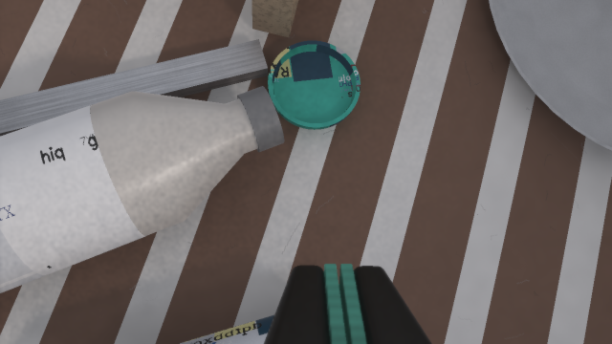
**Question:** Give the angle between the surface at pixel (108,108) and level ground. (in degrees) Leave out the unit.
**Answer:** 40

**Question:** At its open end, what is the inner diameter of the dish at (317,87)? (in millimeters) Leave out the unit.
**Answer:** 47

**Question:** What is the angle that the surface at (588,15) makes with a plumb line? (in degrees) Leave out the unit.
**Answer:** 90

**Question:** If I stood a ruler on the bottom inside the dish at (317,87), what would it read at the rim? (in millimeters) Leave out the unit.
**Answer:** 7

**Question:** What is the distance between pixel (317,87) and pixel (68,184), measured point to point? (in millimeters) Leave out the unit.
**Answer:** 145

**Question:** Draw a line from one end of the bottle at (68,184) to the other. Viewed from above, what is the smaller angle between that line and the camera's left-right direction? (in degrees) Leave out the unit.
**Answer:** 23

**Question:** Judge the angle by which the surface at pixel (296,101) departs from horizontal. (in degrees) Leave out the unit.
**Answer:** 0

